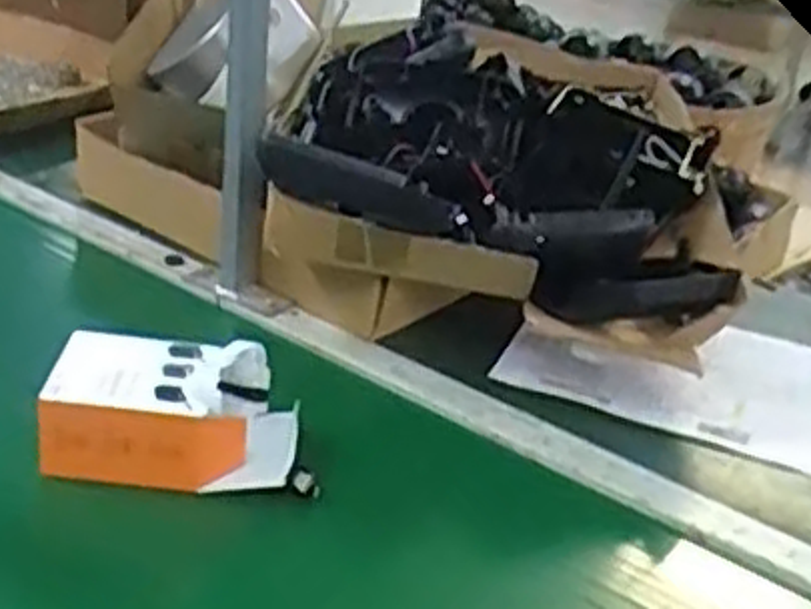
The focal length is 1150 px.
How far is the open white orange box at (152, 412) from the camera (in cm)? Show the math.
Edge pixels: (36, 405), (297, 422)
Actual span ~ 18.6 cm
Span in the image = sqrt((297 - 36)**2 + (422 - 405)**2) = 262 px
Depth = focal length * actual span / span in the image = 1150 * 18.6 / 262 = 81.6 cm
